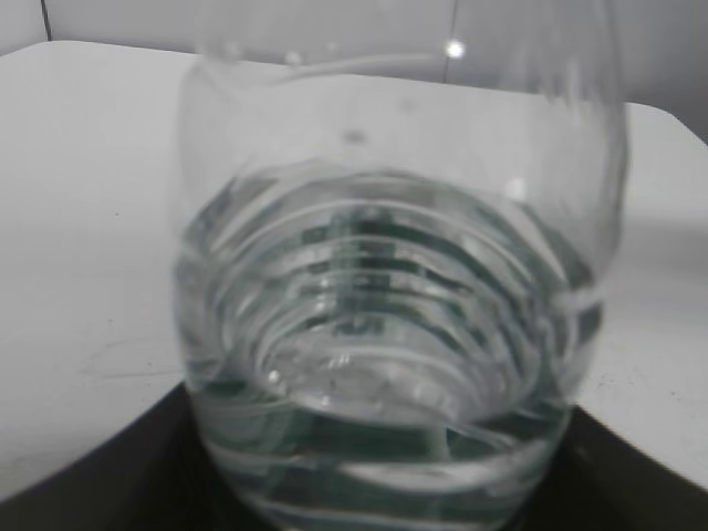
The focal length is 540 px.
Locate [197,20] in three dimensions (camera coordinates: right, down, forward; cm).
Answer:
(-13.9, -20.1, 48.6)

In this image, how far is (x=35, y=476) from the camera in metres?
0.143

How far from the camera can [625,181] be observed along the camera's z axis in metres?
0.305

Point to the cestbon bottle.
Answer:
(398, 309)

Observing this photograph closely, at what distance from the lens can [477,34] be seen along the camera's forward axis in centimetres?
41.4

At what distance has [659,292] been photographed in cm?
22.0

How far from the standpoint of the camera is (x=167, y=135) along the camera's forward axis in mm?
337

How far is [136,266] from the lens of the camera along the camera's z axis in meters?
0.223

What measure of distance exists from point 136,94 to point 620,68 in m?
0.377

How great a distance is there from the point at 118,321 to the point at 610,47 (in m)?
0.415

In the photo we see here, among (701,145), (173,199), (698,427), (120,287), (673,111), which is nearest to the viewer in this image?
(698,427)

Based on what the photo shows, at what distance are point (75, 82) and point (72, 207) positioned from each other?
0.201 meters

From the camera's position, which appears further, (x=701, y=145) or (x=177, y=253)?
(x=701, y=145)

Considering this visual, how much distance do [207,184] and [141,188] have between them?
0.107 ft

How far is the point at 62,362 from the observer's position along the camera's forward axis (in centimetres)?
17.7

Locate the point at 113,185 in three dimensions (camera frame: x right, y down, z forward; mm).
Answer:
(-123, -32, 279)

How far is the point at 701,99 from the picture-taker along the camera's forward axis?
0.448m

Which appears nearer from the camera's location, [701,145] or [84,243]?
[84,243]
